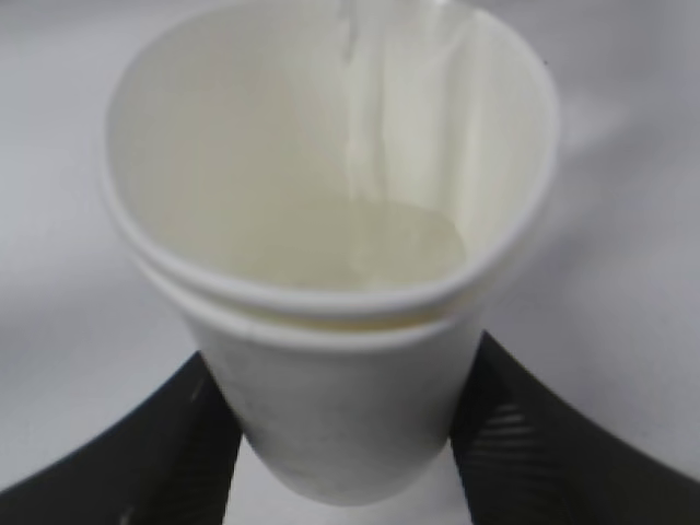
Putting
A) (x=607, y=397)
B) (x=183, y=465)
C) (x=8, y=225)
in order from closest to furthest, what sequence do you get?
(x=183, y=465), (x=607, y=397), (x=8, y=225)

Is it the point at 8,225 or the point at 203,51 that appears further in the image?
the point at 8,225

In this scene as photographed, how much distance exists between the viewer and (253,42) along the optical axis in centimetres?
9.3

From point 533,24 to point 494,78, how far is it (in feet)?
0.768

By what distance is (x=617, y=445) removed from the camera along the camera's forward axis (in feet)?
0.241

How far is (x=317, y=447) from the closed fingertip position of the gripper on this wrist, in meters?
0.029

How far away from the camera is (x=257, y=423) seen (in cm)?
9.6

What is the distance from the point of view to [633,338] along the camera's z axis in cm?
18.1

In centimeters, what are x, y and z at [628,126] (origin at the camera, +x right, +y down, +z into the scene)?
(12.1, -5.1, 23.7)

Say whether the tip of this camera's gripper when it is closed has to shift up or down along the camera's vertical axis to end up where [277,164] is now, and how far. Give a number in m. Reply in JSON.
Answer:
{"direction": "up", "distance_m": 0.042}

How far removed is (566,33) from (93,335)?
10.47 inches

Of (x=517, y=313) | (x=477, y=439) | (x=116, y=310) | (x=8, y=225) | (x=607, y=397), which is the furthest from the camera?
(x=8, y=225)

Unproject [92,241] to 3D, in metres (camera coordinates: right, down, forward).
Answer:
(-0.115, -0.001, 0.239)

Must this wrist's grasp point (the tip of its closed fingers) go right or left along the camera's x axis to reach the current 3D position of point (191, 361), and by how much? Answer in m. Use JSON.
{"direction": "left", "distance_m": 0.028}

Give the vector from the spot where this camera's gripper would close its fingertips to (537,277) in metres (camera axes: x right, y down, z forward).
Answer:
(0.070, -0.013, 0.078)

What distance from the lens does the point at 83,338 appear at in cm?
21.0

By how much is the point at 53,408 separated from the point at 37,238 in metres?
0.086

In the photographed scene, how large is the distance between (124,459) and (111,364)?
14.6cm

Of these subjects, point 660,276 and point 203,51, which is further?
point 660,276

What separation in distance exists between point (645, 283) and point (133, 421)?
0.579ft

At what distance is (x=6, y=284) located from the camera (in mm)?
231

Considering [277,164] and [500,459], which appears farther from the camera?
[277,164]

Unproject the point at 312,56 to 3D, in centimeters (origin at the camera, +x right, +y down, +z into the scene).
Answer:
(-0.7, -3.4, 9.9)

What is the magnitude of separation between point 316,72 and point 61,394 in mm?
164

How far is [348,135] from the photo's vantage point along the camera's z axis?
4.37 inches

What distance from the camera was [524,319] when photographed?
0.190 meters

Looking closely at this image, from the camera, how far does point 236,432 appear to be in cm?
10.5
